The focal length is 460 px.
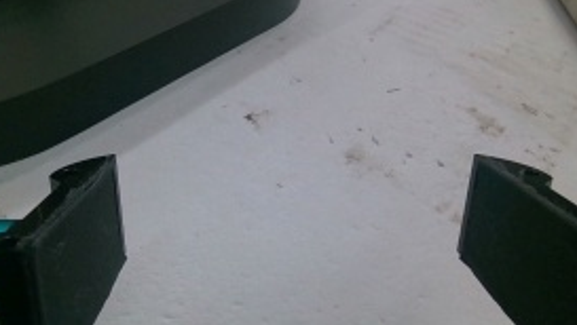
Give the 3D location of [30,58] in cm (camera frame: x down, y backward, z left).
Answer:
(-5.5, -23.1, 13.5)

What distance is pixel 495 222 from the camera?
0.321 ft

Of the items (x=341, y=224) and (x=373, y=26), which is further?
(x=373, y=26)

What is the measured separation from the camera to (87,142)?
19.5 centimetres

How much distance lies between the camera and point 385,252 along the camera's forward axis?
17.3 cm

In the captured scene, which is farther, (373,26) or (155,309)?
(373,26)

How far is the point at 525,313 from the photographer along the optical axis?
0.287 feet

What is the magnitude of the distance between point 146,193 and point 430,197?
0.117m

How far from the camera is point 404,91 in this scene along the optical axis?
24.9 cm

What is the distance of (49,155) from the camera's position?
18.8 centimetres

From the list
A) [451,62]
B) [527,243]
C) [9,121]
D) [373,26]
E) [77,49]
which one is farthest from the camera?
[373,26]

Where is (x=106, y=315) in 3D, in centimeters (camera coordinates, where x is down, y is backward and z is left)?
(4.9, -14.1, 5.8)

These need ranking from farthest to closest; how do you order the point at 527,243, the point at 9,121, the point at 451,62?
the point at 451,62 → the point at 9,121 → the point at 527,243

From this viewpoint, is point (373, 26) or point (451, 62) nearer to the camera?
point (451, 62)

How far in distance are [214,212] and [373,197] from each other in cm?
6.5

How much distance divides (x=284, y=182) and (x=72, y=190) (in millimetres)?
115

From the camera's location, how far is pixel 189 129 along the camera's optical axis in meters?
0.209

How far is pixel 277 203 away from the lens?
0.184 m

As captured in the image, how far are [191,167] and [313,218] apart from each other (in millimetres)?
56

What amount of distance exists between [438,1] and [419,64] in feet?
0.303

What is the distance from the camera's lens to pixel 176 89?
0.229 meters

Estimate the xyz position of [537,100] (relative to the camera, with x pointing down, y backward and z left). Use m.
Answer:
(-0.033, -0.258, -0.133)

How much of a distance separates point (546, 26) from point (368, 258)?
0.244 metres
